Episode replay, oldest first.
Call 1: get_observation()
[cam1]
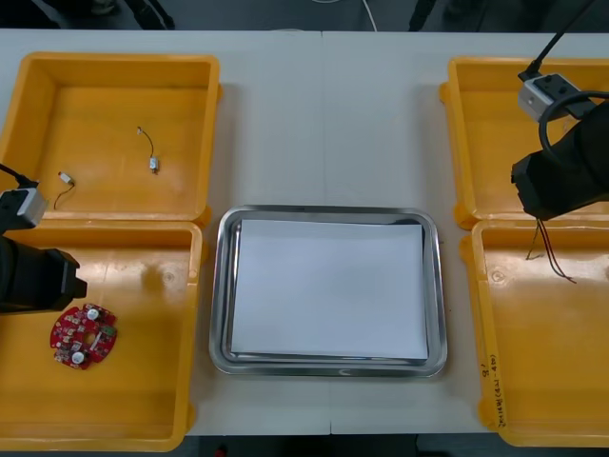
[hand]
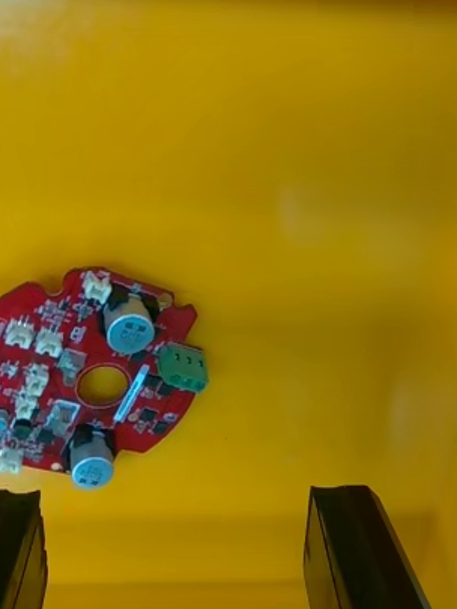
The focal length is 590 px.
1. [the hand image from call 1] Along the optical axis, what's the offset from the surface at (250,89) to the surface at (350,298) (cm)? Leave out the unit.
4.3
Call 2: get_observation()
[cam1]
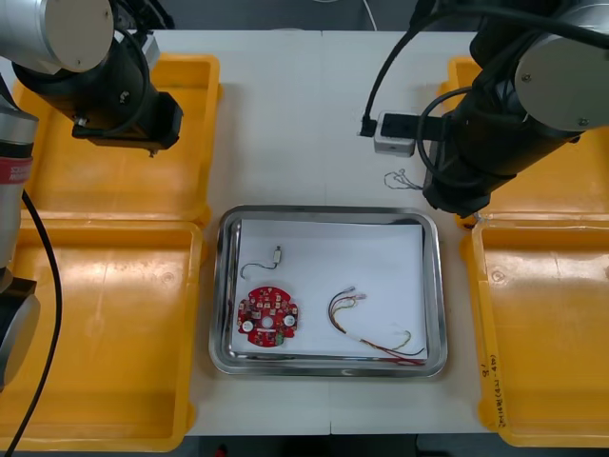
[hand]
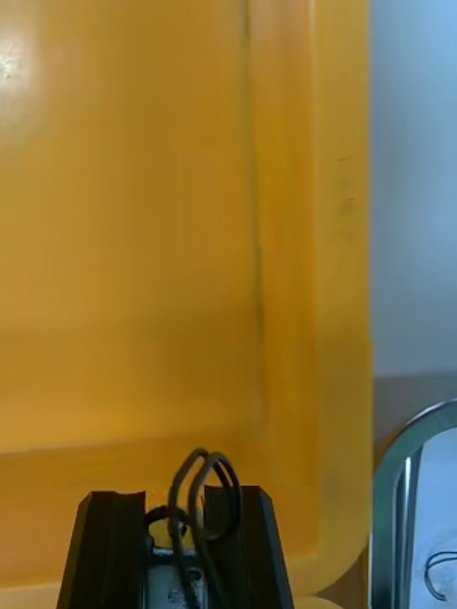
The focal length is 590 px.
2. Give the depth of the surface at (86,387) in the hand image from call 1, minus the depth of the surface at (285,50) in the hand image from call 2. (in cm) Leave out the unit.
6.3
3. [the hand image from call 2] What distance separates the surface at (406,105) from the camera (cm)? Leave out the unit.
21.8
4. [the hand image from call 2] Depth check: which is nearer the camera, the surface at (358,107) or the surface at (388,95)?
surface at (358,107)
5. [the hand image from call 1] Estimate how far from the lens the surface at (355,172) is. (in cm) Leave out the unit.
20.7
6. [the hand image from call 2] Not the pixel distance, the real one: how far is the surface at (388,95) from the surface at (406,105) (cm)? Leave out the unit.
0.8
